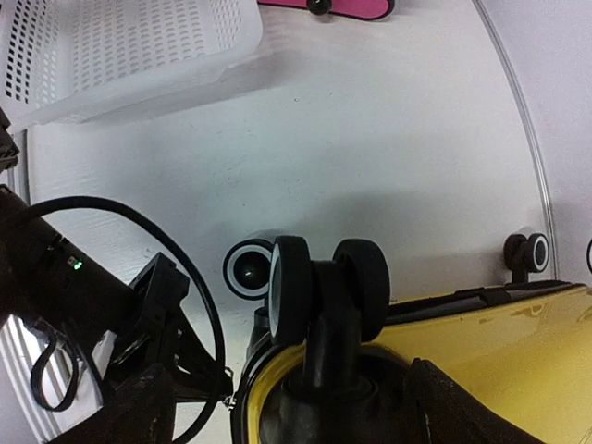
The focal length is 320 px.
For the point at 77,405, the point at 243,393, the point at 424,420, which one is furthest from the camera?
the point at 243,393

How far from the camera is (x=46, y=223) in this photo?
142 mm

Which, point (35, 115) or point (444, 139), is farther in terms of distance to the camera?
point (444, 139)

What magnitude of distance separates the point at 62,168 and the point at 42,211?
199mm

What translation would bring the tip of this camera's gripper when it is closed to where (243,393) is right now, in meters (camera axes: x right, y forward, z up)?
(-0.029, 0.085, -0.056)

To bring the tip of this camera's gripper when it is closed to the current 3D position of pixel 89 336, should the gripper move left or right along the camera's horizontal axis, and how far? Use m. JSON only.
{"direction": "left", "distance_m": 0.107}

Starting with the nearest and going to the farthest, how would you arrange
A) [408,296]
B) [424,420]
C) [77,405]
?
[424,420]
[77,405]
[408,296]

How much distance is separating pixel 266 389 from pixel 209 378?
5.1 centimetres

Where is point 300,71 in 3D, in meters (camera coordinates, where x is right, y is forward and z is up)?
(0.012, 0.344, 0.177)

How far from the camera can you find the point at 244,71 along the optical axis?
333 mm

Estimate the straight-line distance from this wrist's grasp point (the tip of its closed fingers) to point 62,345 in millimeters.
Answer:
129

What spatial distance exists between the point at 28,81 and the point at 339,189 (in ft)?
1.178

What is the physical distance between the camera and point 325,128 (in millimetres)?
344

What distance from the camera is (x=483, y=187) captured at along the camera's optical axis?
0.378m

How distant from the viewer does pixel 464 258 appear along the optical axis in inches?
14.41

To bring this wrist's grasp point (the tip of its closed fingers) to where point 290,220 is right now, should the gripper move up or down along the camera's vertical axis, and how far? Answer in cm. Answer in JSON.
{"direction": "up", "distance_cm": 5.4}

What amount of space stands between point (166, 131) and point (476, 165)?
0.393m

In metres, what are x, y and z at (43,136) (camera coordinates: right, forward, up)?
(-0.293, 0.290, 0.103)

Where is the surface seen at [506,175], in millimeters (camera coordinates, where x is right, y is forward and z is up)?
(316, 387, 70)

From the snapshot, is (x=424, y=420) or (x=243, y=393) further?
(x=243, y=393)

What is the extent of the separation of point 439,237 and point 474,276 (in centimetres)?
7.9

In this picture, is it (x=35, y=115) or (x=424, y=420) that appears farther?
(x=35, y=115)

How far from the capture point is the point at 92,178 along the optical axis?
11.79 inches

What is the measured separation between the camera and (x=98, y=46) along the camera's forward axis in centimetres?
30.3

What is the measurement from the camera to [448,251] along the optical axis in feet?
1.188

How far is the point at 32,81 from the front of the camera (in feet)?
0.769

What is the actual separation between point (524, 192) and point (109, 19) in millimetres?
633
